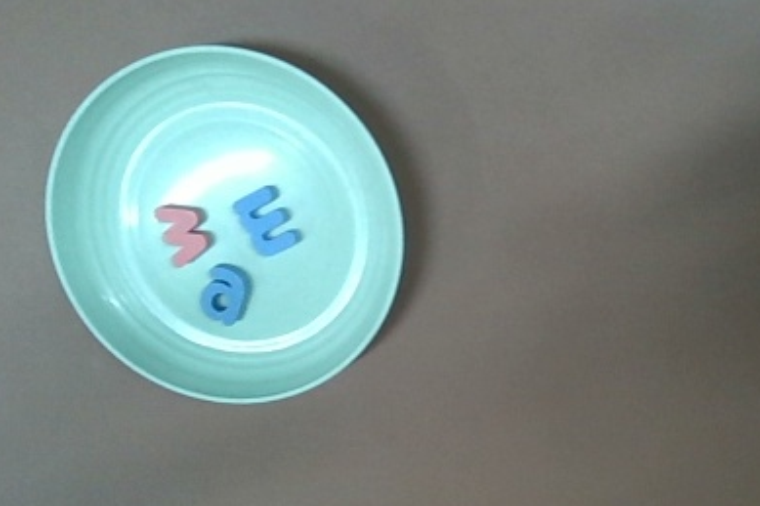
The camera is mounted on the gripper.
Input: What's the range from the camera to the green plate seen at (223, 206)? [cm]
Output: It's 43.2 cm away.
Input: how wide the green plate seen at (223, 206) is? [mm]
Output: Roughly 198 mm.
